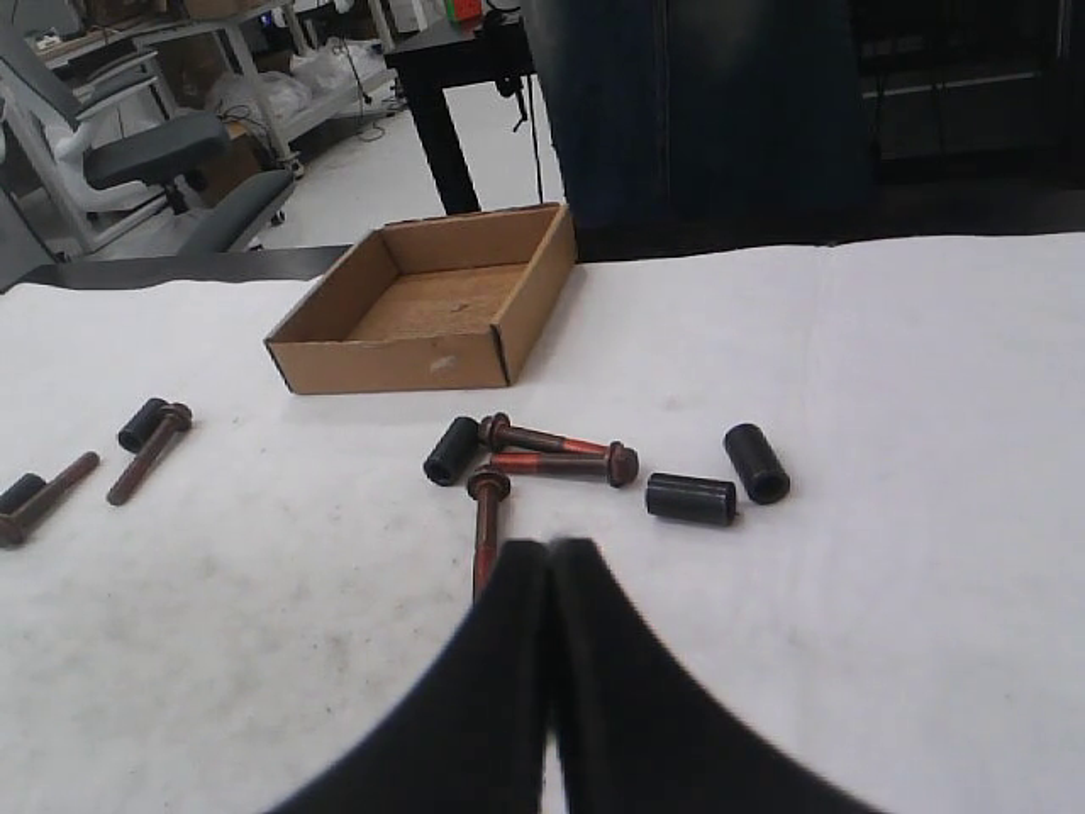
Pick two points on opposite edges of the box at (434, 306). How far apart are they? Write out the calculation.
Physical size: about 17.5 cm
Edge pixels: (278, 326), (560, 290)
Apparent size = sqrt((560 - 278)^2 + (326 - 290)^2) = 284 px
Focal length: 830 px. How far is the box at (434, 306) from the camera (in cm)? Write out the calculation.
Distance = focal length * physical size / apparent size = 830 * 17.5 / 284 = 51.1 cm
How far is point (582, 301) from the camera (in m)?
0.525
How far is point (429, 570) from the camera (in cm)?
35.7
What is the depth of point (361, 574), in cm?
36.5
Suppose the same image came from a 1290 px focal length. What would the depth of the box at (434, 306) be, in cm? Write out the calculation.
Distance = focal length * physical size / apparent size = 1290 * 17.5 / 284 = 79.5 cm
